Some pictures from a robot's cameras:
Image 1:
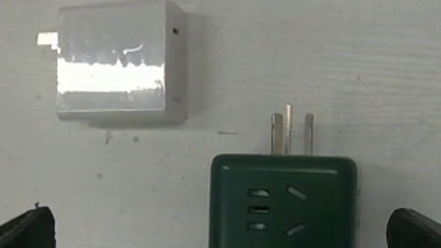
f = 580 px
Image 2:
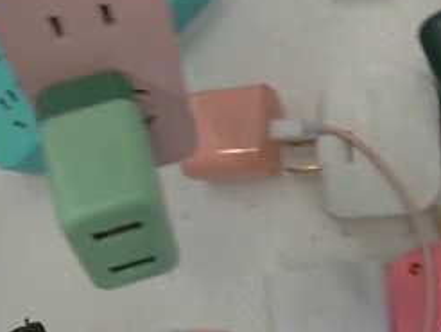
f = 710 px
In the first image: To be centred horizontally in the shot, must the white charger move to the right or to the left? Right.
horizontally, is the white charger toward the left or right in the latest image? Right.
